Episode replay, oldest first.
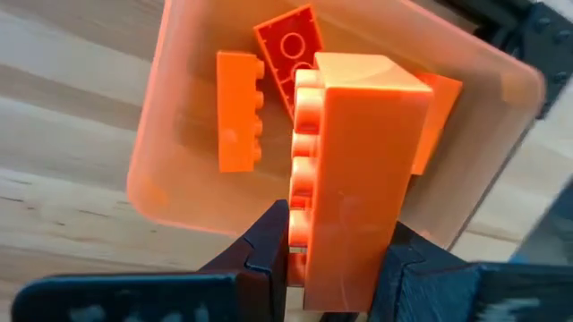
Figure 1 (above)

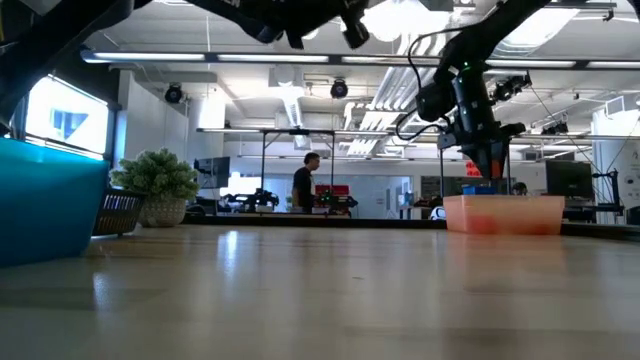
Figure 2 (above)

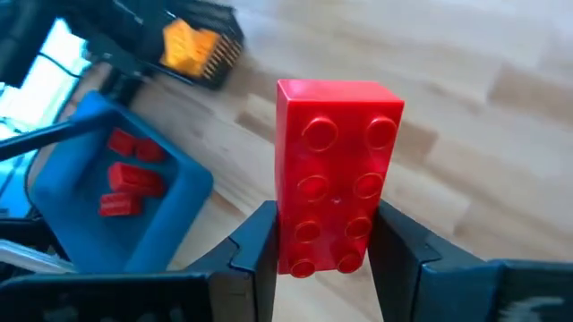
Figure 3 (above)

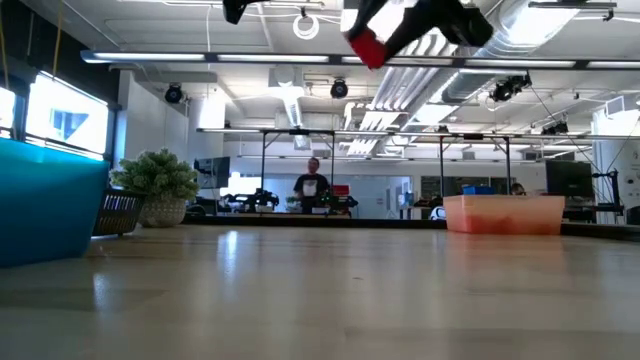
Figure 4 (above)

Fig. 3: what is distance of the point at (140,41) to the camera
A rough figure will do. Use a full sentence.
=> Seen from the camera, the point at (140,41) lies at a depth of 17 inches.
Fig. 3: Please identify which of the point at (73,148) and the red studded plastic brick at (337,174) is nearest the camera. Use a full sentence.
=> Comparing the point at (73,148) and the red studded plastic brick at (337,174), the smaller distance from the camera belongs to the red studded plastic brick at (337,174).
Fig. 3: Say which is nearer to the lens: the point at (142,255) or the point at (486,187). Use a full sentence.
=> Weighing the point at (142,255) against the point at (486,187) for camera distance, the nearer is the point at (486,187).
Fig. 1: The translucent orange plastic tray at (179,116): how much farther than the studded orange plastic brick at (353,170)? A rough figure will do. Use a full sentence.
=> Compared with the studded orange plastic brick at (353,170), the translucent orange plastic tray at (179,116) is farther from the lens by 5 inches.
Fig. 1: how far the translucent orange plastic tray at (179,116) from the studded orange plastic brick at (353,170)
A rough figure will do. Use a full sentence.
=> The actual distance between the translucent orange plastic tray at (179,116) and the studded orange plastic brick at (353,170) is close to 6 inches.
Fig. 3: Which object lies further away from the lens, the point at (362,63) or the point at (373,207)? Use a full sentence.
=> Of the point at (362,63) and the point at (373,207), the more remote from the camera is the point at (362,63).
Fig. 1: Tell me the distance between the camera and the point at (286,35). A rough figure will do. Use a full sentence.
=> The depth of the point at (286,35) is 6 inches.
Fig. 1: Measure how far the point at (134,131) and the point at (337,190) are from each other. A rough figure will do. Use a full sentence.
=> A string stretched from the point at (134,131) to the point at (337,190) would measure 6 inches.
